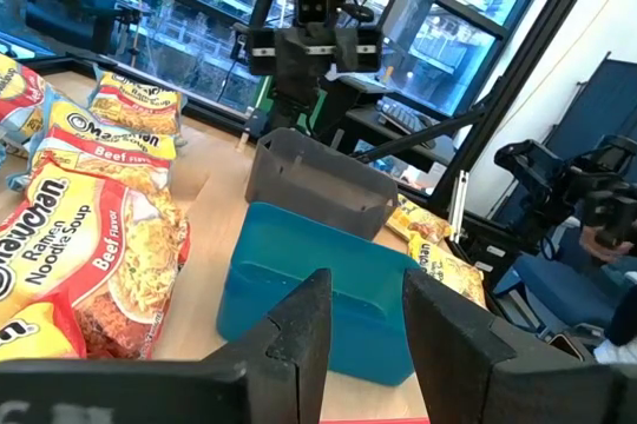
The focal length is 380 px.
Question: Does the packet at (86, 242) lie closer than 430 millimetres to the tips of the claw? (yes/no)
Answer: Yes

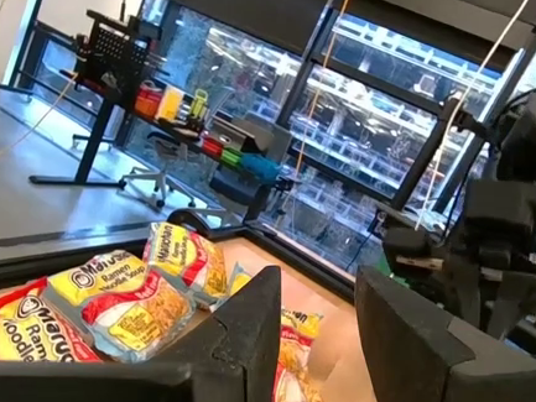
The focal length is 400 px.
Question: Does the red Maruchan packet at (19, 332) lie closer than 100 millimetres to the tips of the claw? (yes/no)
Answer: No

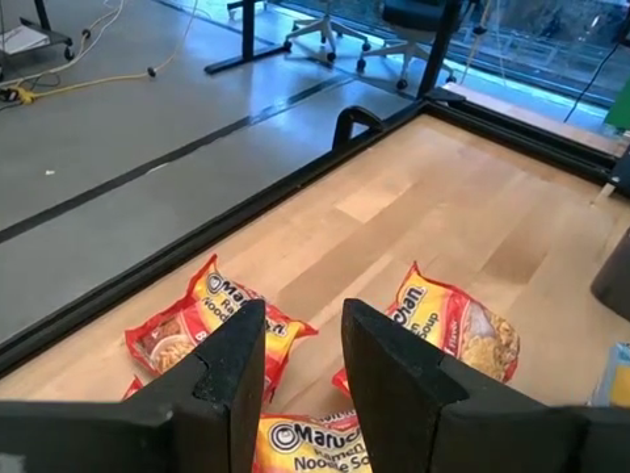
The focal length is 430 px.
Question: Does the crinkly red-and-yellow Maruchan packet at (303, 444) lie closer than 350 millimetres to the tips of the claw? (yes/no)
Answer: Yes

